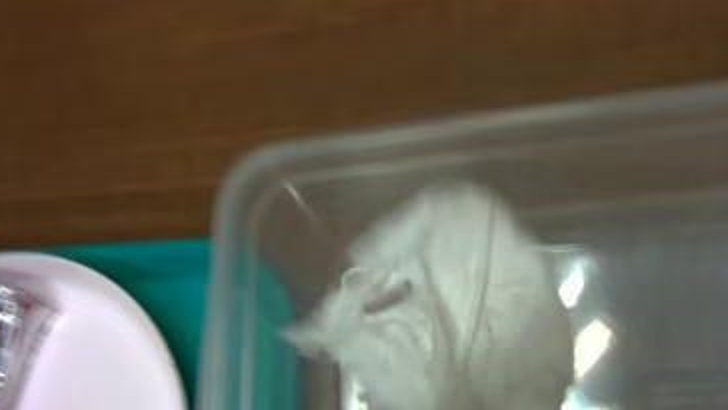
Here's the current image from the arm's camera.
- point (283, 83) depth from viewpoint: 0.333 m
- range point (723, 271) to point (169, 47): 0.289 m
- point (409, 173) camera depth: 0.198 m
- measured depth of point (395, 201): 0.213 m
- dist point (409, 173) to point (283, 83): 0.153 m
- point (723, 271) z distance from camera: 0.245 m
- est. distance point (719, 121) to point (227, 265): 0.149 m
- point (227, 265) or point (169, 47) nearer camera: point (227, 265)
